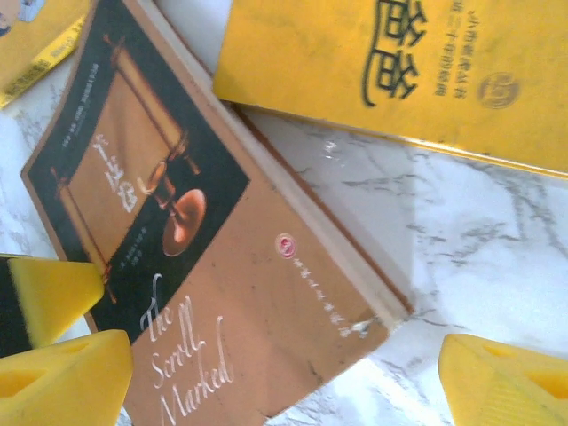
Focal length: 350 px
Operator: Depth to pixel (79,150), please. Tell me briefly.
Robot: The depth is 193 mm.
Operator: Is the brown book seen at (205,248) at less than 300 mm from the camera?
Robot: Yes.
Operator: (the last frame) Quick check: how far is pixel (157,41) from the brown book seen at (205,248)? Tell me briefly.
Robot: 90 mm
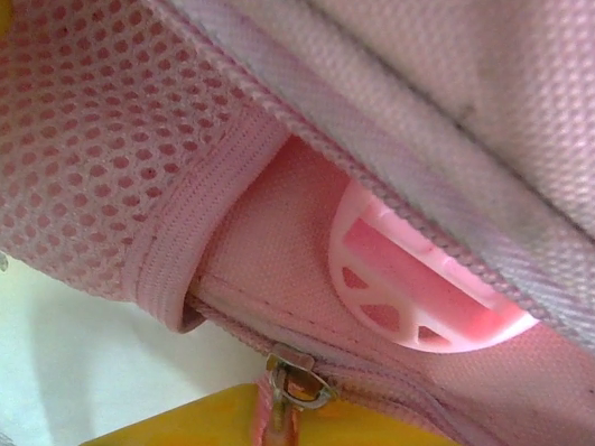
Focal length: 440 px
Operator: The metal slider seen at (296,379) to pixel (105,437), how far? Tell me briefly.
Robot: Around 36 mm.
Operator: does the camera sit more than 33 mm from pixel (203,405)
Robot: Yes.
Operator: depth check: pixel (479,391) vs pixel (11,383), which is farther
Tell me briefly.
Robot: Pixel (11,383) sits farther back.
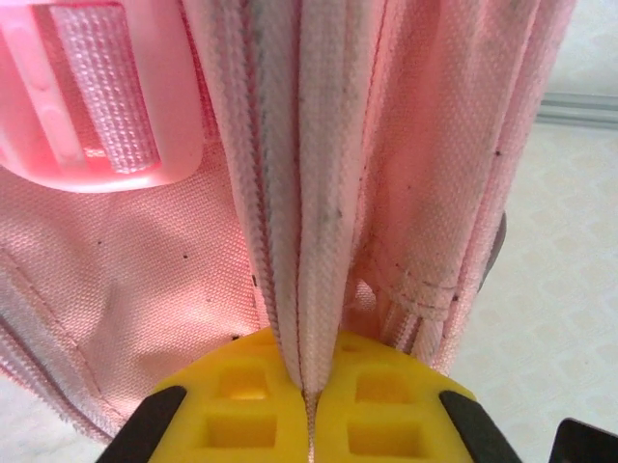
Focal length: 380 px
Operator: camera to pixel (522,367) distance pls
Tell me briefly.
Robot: Close to 511 mm.
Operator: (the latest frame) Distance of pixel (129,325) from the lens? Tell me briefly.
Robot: Roughly 98 mm from the viewpoint.
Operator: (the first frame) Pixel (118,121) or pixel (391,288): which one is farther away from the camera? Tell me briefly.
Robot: Pixel (118,121) is deeper.
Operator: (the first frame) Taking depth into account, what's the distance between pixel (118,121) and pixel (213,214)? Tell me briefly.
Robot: Around 79 mm.
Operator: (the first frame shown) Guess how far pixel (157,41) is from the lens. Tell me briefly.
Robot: 147 mm.
